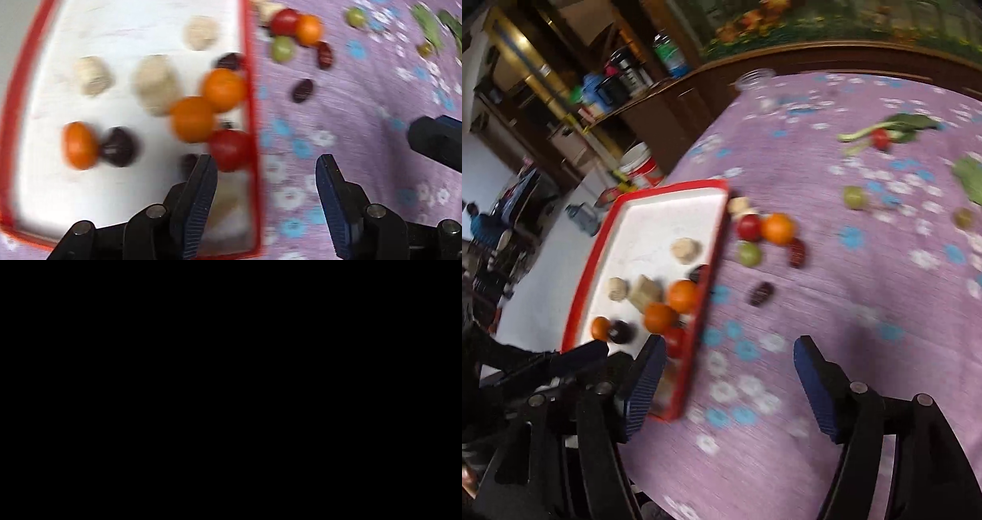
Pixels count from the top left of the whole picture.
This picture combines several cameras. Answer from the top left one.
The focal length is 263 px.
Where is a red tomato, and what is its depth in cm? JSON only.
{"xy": [232, 149], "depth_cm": 18.7}
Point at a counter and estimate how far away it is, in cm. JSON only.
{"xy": [364, 87], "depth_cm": 29.1}
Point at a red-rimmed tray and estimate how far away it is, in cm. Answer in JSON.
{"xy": [246, 49], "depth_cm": 24.1}
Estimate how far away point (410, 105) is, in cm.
30.9
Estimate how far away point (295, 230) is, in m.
0.200
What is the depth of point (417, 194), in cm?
25.1
